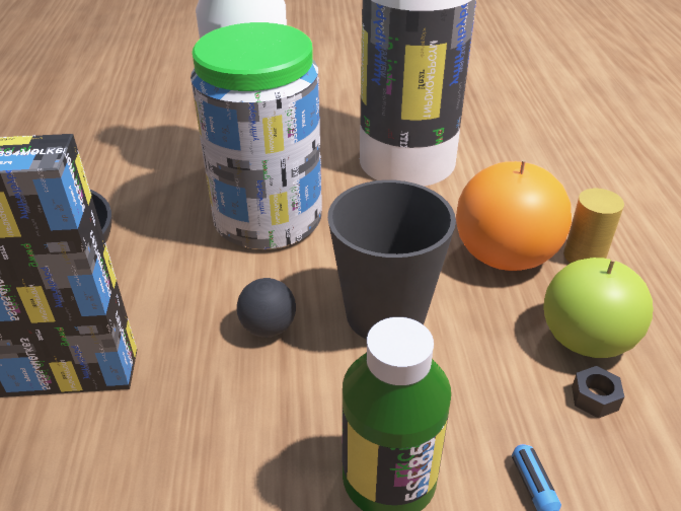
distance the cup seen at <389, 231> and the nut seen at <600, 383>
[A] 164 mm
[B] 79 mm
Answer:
A
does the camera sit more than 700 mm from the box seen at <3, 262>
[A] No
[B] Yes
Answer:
A
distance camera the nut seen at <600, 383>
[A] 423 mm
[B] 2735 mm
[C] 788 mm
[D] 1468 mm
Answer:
A
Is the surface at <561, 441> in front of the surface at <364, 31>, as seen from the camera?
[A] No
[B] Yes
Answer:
B
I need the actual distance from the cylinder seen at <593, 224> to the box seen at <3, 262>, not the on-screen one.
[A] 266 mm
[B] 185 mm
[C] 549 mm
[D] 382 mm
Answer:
D
